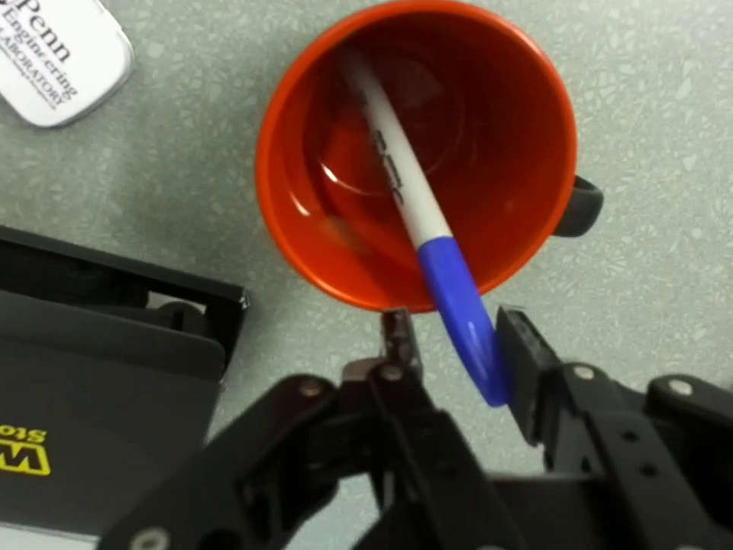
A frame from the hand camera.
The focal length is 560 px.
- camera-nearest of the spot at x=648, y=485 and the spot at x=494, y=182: The spot at x=648, y=485.
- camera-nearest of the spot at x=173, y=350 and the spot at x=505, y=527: The spot at x=505, y=527.
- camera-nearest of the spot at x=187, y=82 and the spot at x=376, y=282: The spot at x=376, y=282.
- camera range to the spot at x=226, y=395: 28.7 centimeters.
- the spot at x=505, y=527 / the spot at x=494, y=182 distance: 14.0 centimeters.
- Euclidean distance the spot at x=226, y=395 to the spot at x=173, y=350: 8.8 centimeters.
